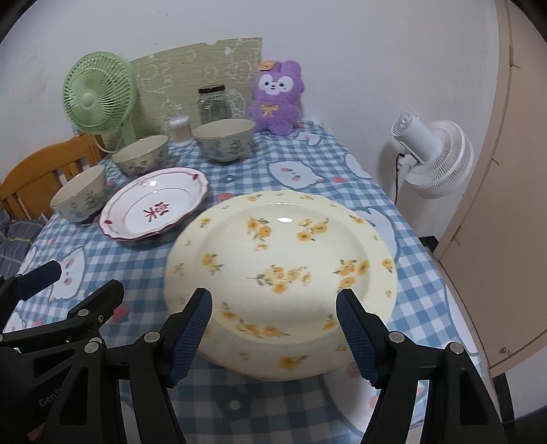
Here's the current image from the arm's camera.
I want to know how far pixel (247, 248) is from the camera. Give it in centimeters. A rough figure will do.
23 centimeters
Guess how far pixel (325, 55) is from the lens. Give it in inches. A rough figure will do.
20 inches
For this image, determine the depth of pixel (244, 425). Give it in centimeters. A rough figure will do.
11 centimeters
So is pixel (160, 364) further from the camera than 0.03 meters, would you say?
yes
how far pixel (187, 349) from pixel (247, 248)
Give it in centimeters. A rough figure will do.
16 centimeters
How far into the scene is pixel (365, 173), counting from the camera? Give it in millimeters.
394 millimeters
